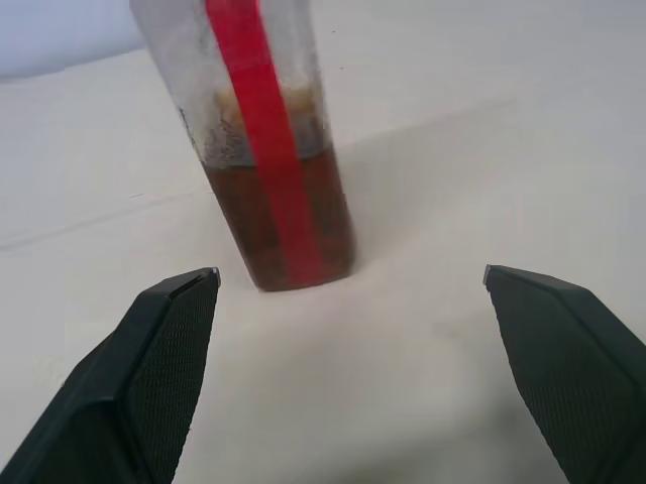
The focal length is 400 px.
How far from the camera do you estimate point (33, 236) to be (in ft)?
0.72

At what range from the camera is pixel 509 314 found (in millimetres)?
90

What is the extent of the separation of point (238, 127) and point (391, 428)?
9.5 centimetres

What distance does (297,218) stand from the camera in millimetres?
138

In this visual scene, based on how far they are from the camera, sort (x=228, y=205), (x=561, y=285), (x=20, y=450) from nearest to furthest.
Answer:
(x=20, y=450) < (x=561, y=285) < (x=228, y=205)

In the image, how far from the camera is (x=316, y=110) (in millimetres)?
122

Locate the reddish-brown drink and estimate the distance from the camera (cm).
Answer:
(284, 221), 13.8 cm

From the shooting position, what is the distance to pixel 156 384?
0.07 metres

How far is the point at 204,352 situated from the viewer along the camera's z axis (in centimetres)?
8.9

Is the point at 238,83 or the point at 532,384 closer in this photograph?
the point at 532,384

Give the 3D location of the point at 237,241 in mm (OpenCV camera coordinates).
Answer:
(-31, 0, 146)

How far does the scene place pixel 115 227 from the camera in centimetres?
20.9

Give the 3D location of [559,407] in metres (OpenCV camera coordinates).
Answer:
(0.043, 0.030, 0.072)

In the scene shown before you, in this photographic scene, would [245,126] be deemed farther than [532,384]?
Yes

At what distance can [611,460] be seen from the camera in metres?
0.06

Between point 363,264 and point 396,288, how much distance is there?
0.061 ft

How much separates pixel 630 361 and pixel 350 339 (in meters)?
0.08

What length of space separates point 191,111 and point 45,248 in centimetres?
14.7
